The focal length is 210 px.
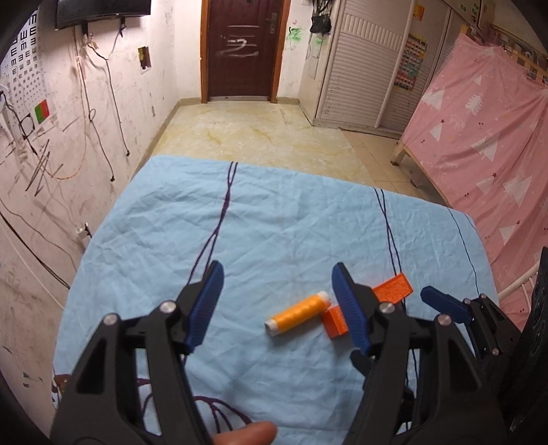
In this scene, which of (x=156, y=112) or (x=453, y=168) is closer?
(x=453, y=168)

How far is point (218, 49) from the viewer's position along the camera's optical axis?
66.70 inches

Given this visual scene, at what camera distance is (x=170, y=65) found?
154.1cm

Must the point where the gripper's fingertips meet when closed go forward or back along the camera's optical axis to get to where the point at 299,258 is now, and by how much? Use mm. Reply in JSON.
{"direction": "forward", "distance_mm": 72}

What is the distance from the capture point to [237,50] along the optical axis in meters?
1.75

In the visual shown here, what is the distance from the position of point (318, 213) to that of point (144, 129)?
1.63 meters

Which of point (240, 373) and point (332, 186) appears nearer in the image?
point (240, 373)

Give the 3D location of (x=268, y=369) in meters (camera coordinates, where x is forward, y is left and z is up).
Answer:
(0.133, 0.007, -0.120)

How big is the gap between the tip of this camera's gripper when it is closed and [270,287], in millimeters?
58

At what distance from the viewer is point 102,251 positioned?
0.17 metres

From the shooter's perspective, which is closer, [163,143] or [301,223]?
[301,223]

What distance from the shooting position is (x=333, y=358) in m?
0.14

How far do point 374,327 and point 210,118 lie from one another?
2222 millimetres

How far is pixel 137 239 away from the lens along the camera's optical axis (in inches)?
7.37

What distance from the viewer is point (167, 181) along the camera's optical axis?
242mm

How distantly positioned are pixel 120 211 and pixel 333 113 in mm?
2148

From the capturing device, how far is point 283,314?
0.494 feet

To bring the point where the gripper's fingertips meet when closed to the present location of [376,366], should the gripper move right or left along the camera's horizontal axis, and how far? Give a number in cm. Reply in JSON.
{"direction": "right", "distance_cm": 3.1}

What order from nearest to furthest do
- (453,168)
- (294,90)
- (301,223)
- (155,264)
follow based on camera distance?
(155,264) → (301,223) → (453,168) → (294,90)

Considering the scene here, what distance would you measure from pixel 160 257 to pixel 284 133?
1841 mm

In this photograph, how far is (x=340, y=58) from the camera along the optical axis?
4.687 ft

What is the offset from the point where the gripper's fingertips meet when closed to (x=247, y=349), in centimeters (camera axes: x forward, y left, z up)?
(1.2, 2.3, -7.1)

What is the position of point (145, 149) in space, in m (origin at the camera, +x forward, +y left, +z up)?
(1.355, 1.025, 0.523)

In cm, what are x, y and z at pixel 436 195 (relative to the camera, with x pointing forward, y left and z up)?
(146.0, -139.1, 18.0)

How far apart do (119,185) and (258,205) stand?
3.946 ft

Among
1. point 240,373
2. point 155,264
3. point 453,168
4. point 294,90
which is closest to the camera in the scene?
point 240,373

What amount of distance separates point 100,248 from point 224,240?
0.15 metres
